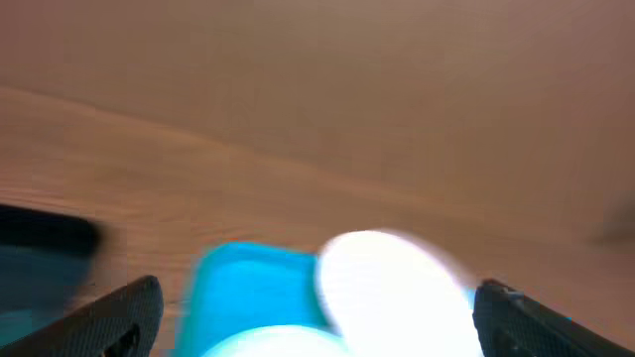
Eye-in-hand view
Q: Horizontal alignment with the light blue plate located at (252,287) requires moving which way, left or right?
A: I'd say left.
Q: how far in front of the tool tip is the light blue plate, along the approach
A: About 17.1 centimeters, forward only.
